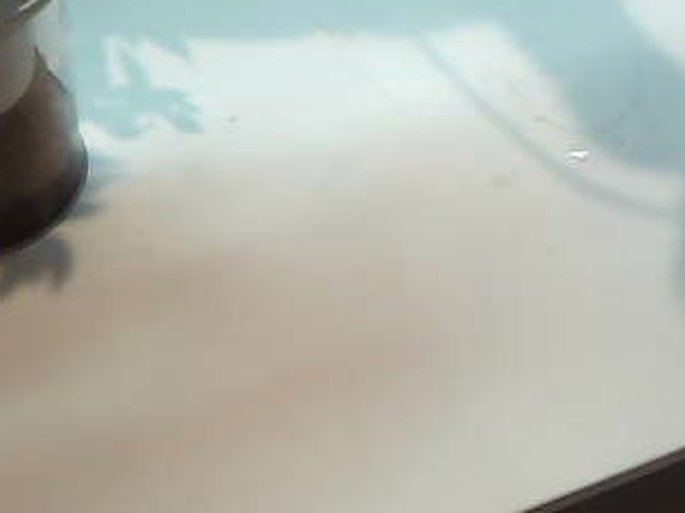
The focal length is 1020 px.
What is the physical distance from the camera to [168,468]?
0.41m

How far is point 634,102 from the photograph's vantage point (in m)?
0.55

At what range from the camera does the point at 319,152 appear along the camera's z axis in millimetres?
501

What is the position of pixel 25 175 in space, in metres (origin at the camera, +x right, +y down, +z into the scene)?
(-0.134, -0.034, 0.425)

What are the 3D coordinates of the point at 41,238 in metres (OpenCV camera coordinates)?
(-0.135, -0.008, 0.452)

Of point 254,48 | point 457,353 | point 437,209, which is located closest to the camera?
point 457,353

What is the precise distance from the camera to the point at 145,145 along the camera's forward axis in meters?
0.49

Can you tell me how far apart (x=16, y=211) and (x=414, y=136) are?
19.8 cm

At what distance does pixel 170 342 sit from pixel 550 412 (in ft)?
0.54

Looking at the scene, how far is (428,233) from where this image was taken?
48.5 centimetres

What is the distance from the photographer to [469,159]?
512 millimetres

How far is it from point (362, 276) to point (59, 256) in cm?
13.6

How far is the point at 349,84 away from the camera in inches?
20.73

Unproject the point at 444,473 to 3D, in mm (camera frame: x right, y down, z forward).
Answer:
(41, 89, 424)

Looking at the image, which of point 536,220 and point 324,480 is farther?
point 536,220

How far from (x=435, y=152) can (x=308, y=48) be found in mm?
89

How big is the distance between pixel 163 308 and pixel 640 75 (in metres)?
0.29

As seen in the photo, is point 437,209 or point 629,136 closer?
point 437,209

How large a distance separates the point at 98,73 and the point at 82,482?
211 millimetres

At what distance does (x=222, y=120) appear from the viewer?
0.50m

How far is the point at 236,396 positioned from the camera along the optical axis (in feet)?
1.40

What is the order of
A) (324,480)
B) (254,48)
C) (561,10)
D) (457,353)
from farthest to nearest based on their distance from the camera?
(561,10) → (254,48) → (457,353) → (324,480)

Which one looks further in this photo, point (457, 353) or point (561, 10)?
point (561, 10)
